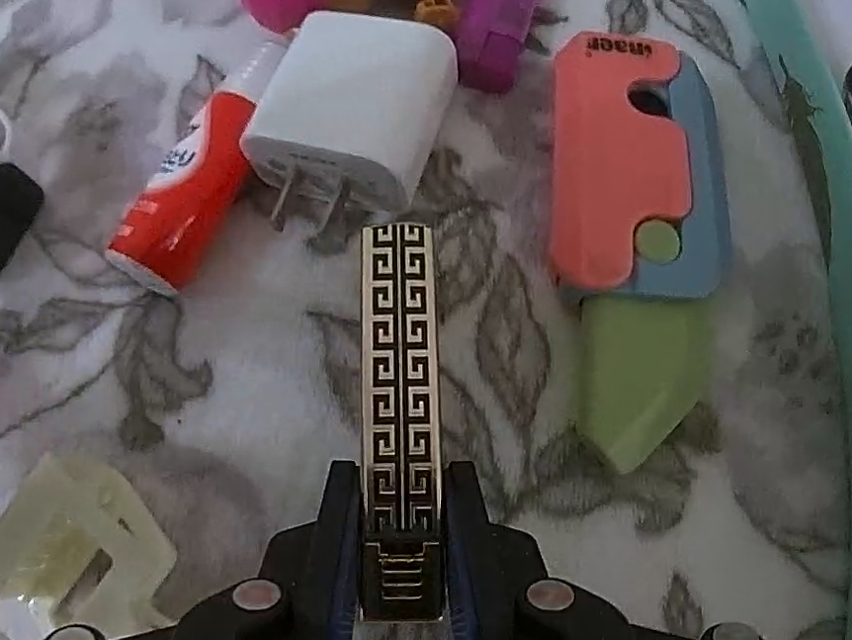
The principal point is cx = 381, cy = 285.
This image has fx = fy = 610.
In centimetres, what is the displacement from the camera's optical center to the gold patterned bar? Use the axes x right, y down, z forward.
(0.2, 3.1, 10.9)
